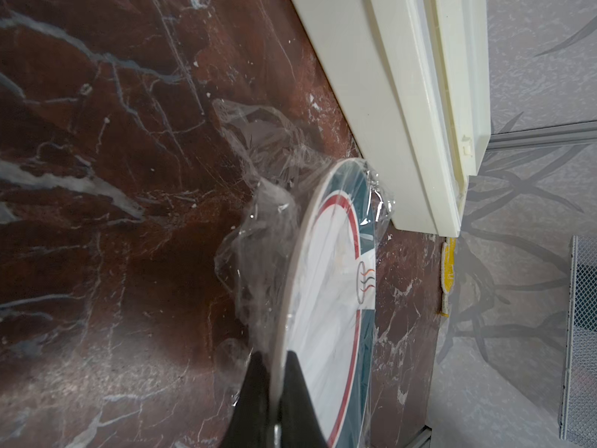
is pixel x=180, y=199 further away than 90 mm from cam
True or false?
=> True.
What's the additional depth of pixel x=340, y=233 compared with pixel x=114, y=202?
=> My estimate is 58 mm.
Find the depth of pixel x=274, y=390.
=> Maybe 74 mm.
From the camera's viewpoint, is pixel x=544, y=336 closer in than pixel x=237, y=335? True or false?
=> False.
What distance is there between pixel x=340, y=233 and pixel x=180, y=199?
=> Around 102 mm.
How far from the camera would you say pixel x=78, y=250 is?
=> I'd say 102 mm.
What's the distance between pixel x=237, y=335 and pixel x=114, y=202?
=> Estimated: 113 mm.
